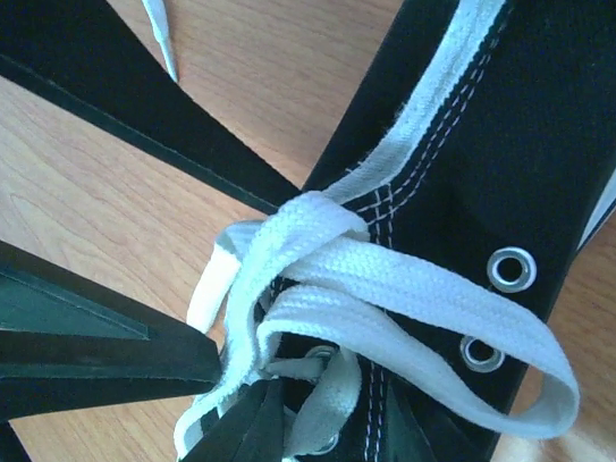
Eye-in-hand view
shallower of the surface at column 372, row 150 and the surface at column 106, row 375:
surface at column 106, row 375
closer: the surface at column 293, row 114 or the surface at column 359, row 183:
surface at column 359, row 183
lens-to-surface at column 531, row 117 distance (centimeters):
8
measured distance the surface at column 293, row 114 to the surface at column 531, row 117 (centimeters):
9
